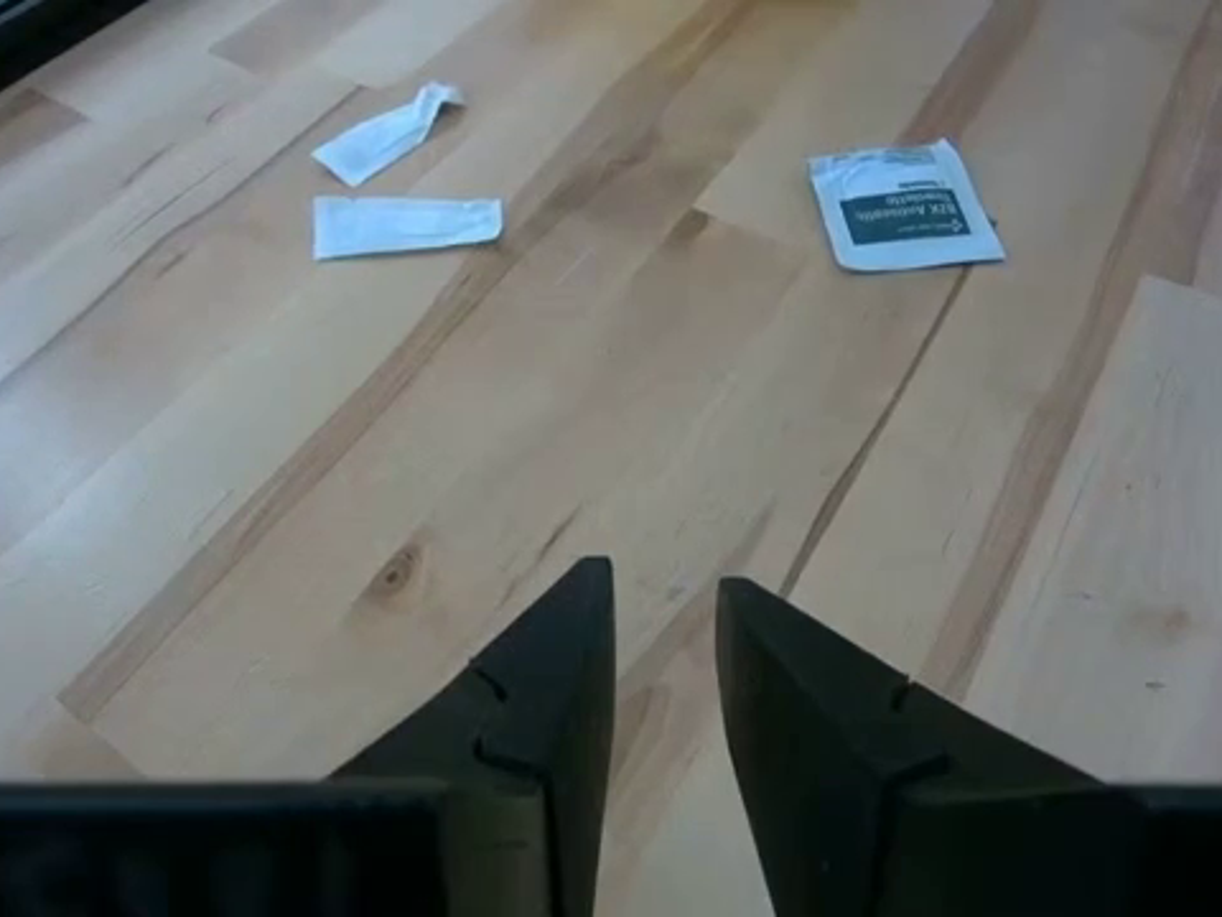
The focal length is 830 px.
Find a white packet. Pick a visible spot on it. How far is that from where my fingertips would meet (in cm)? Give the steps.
Where the fingertips would meet: pixel (659, 609), depth: about 11.0 cm
White packet: pixel (907, 220), depth: about 25.9 cm
Ahead = object depth - fingertip depth = 25.9 - 11.0 = 14.9 cm
Right of the fingertips: about 9.2 cm
Down from the fingertips: about -9.6 cm
Distance = sqrt(ahead^2 + right^2 + down^2) = sqrt(14.9^2 + 9.2^2 + (-9.6)^2) = 20.0 cm
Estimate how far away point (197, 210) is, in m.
0.279
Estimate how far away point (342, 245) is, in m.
0.266
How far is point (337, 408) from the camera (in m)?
0.230
